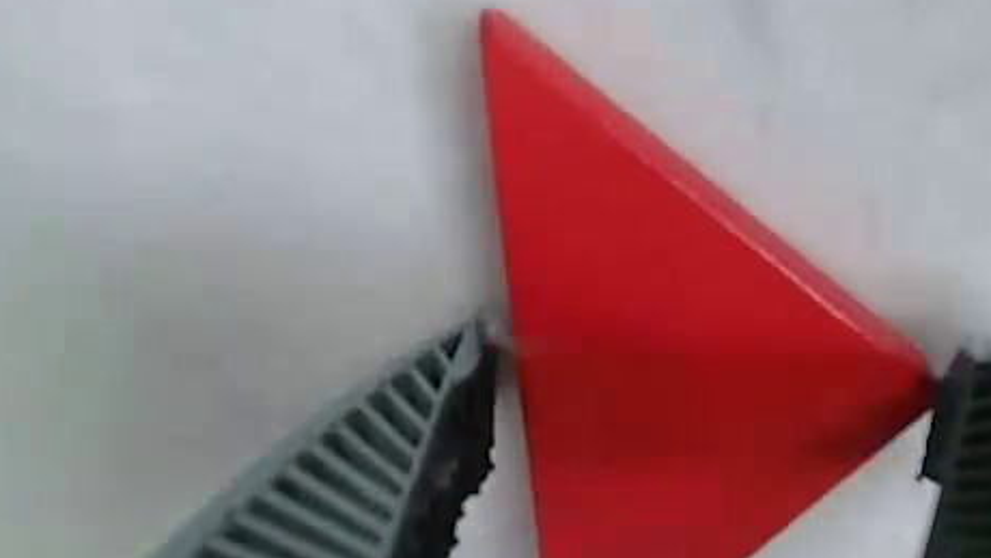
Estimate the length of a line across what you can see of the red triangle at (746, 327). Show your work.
Physical size ≈ 4.4 cm
Opposite edges: (521, 355), (871, 312)
Size in pixels = sqrt((871 - 521)^2 + (355 - 312)^2) = 353 px
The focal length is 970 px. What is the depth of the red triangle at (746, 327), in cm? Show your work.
Depth = focal length * physical size / size in pixels = 970 * 4.4 / 353 = 12.1 cm
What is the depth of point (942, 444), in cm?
10.3
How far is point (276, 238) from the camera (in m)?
0.121
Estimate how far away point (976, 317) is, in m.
0.128
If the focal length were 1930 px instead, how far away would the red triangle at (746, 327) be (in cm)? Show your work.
Depth = focal length * physical size / size in pixels = 1930 * 4.4 / 353 = 24.1 cm
